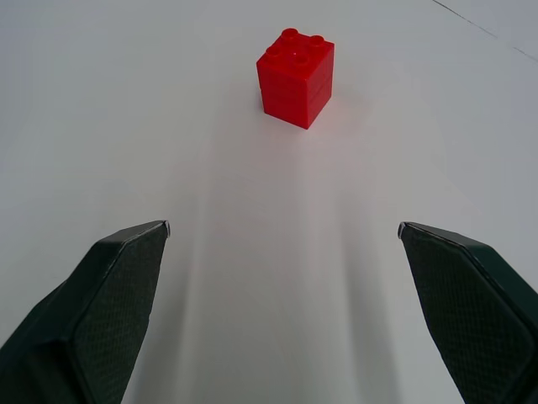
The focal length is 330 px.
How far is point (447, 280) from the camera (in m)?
0.076
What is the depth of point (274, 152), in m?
0.193
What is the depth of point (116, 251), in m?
0.070
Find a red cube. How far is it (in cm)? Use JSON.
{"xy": [296, 76], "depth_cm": 16.8}
